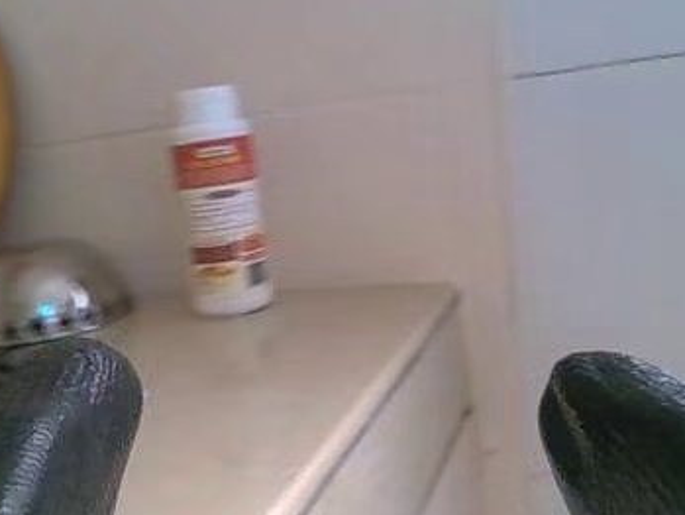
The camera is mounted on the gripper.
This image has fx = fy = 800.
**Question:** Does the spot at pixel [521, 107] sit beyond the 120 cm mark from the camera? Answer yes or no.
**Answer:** no

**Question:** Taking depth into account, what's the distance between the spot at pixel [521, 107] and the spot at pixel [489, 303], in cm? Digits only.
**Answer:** 12.4

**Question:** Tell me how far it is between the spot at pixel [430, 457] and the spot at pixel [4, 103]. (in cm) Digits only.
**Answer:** 40.6

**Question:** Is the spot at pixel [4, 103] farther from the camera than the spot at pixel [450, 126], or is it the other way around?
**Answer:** spot at pixel [4, 103]

